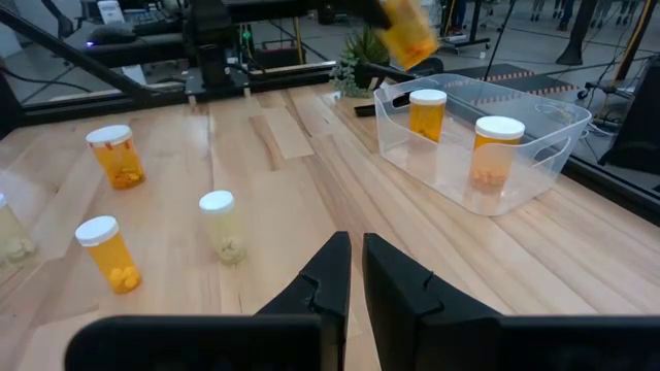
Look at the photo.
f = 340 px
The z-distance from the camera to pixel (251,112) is 24 inches.
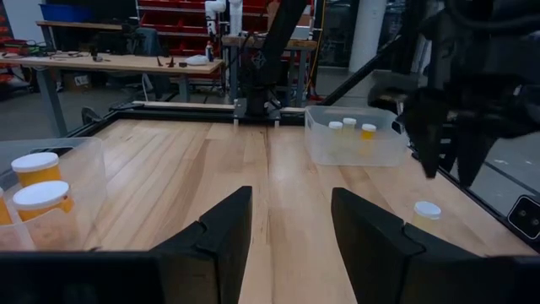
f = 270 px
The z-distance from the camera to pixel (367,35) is 150 inches.
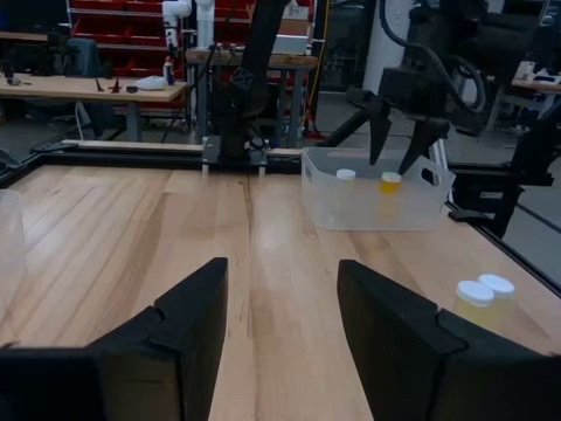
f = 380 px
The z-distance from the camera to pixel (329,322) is 14 inches.
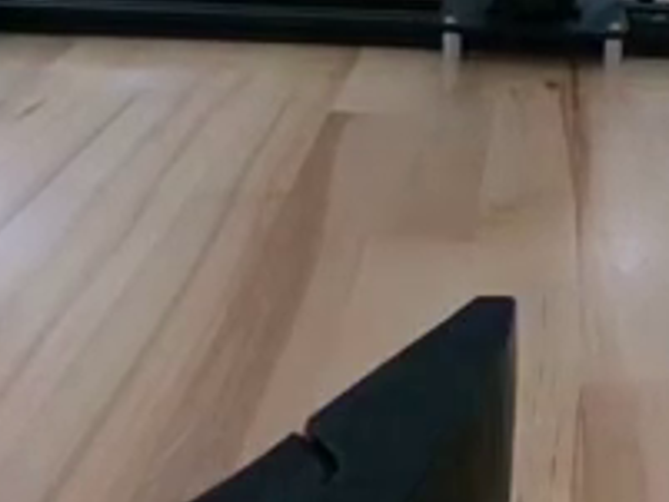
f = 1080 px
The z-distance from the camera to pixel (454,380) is 3 inches.
